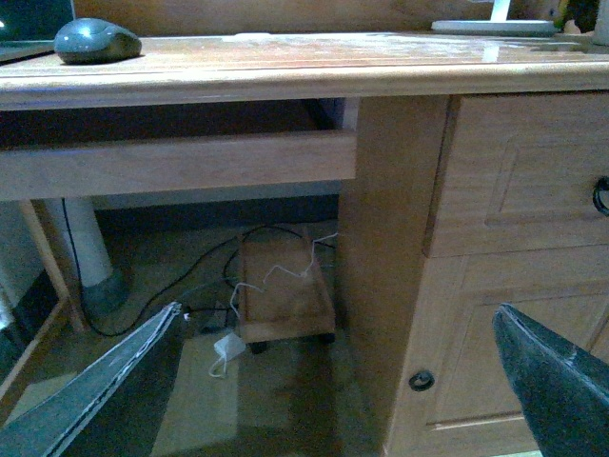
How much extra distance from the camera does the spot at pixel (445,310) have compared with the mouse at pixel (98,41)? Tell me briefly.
About 155mm further away.

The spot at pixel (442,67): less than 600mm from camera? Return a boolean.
true

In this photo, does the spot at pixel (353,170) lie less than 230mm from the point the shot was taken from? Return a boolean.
false

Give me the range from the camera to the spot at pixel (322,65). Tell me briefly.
The spot at pixel (322,65) sits about 353mm away.

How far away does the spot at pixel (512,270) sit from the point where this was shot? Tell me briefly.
It's roughly 501mm from the lens.

